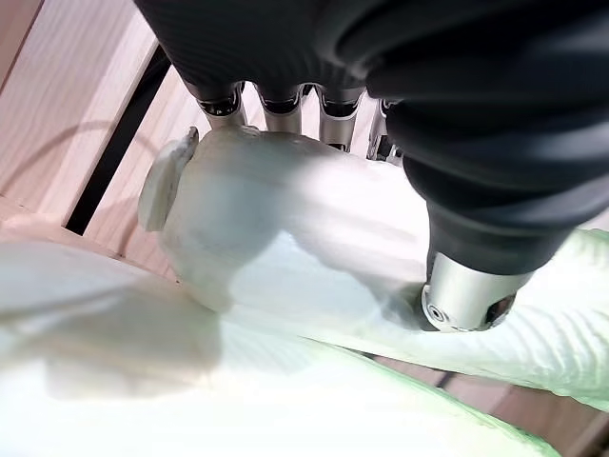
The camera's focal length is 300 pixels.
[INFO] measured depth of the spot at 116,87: 19.1 centimeters.
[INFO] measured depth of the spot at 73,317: 10.8 centimeters.
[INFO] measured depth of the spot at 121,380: 10.2 centimeters.
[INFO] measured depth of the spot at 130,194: 20.9 centimeters.
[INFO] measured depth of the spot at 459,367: 11.9 centimeters.
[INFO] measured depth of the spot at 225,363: 11.5 centimeters.
